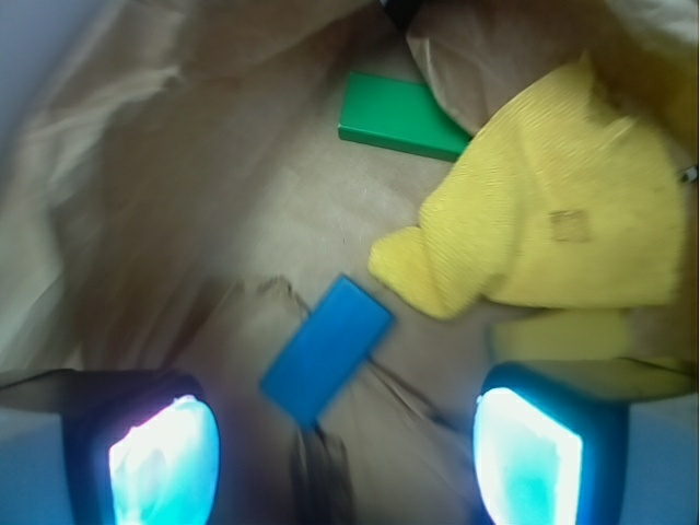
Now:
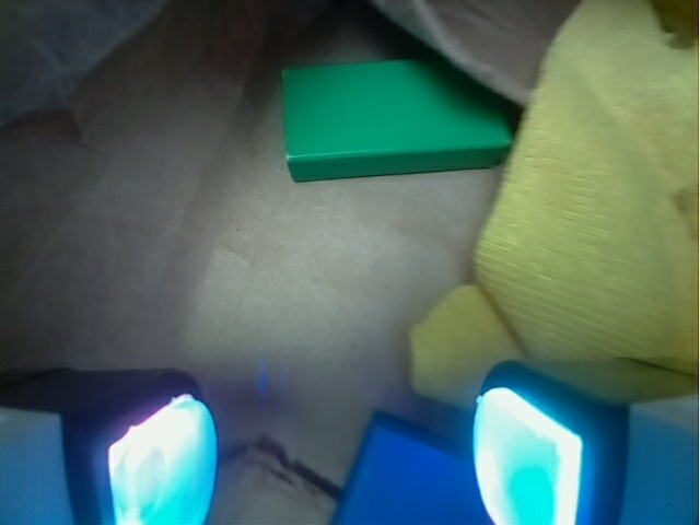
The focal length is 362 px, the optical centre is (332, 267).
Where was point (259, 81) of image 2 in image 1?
[335, 70]
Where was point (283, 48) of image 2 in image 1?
[356, 52]
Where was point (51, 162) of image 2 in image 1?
[220, 98]
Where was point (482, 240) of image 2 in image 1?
[425, 202]
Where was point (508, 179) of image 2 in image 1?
[449, 174]
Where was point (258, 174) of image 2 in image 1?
[319, 128]
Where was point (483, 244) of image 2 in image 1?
[425, 204]
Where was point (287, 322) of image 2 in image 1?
[311, 217]
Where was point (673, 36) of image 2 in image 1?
[592, 114]
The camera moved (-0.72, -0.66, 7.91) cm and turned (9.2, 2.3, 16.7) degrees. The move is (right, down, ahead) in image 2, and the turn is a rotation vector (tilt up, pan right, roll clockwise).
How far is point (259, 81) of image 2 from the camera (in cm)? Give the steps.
Match in image 1: (335, 70)
Lens distortion: small
Without the rotation = (335, 70) rotated by (-9.2, -2.3, -16.7) degrees = (276, 147)
Disparity in y = 147 − 81 = 66 px
Pixels from centre = 147 − 267 = -120 px
Depth = (focal length × move down − pixels from centre × move ahead) / disparity = (362 × (-0.66) − (-120) × 7.91) / 66 = (-238.92 − (-949.2)) / 66 = 710.28 / 66 = 10.8 cm
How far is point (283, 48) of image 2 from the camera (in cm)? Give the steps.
Match in image 1: (356, 52)
Lens distortion: too large to triangulate
Depth by eye ≈ 11.3 cm
